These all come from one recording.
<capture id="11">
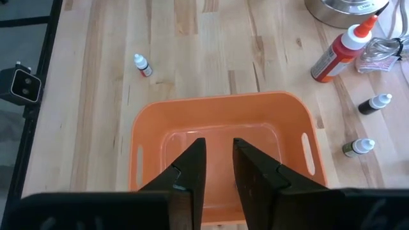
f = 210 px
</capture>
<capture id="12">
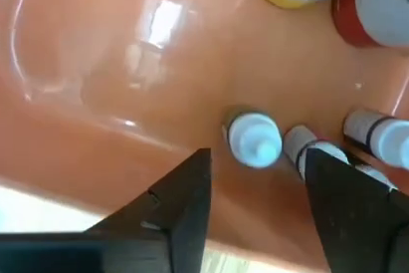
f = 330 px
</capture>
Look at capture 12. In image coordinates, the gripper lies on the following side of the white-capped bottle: left.
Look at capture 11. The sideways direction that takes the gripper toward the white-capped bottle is left.
